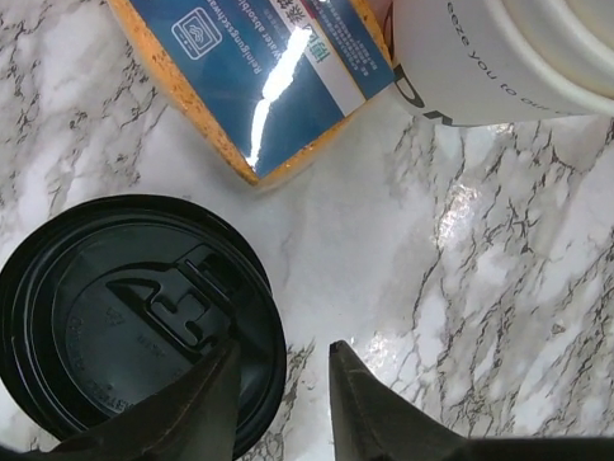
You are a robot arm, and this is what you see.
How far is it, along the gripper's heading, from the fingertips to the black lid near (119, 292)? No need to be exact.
2 cm
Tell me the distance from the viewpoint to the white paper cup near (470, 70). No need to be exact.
13 cm
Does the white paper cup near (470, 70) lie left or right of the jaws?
Right
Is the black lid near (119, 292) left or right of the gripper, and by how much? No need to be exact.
5 cm to the left
